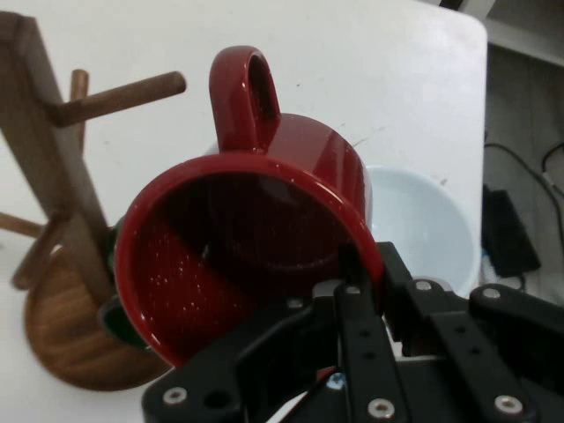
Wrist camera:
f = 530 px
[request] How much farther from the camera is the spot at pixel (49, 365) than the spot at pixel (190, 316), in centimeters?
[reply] 20.0
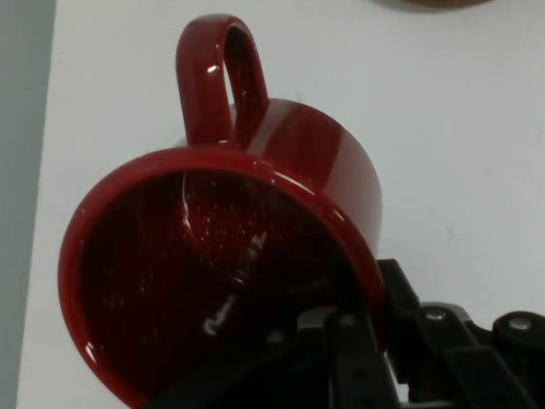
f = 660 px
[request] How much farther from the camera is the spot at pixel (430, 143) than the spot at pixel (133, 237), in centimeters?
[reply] 14.4
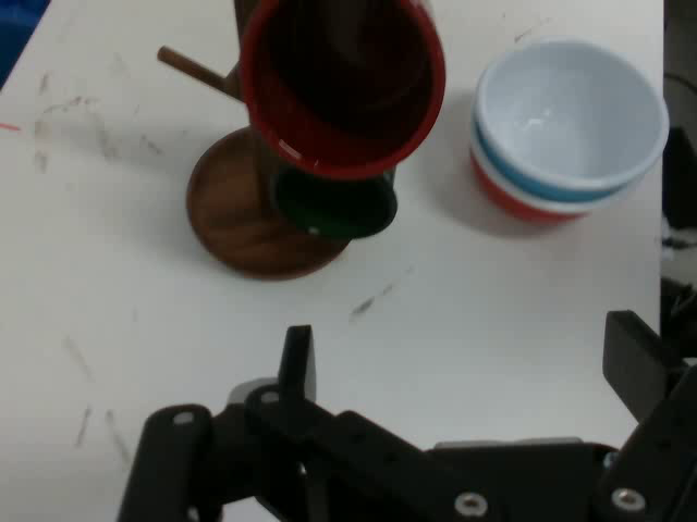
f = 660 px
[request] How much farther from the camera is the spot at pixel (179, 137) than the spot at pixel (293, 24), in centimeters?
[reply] 20.4
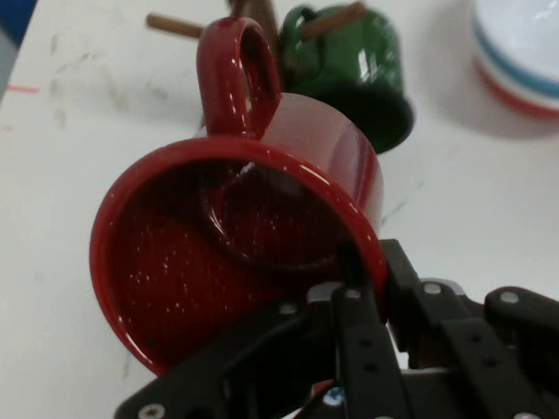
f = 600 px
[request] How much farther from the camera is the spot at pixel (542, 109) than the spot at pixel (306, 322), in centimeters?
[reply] 29.4
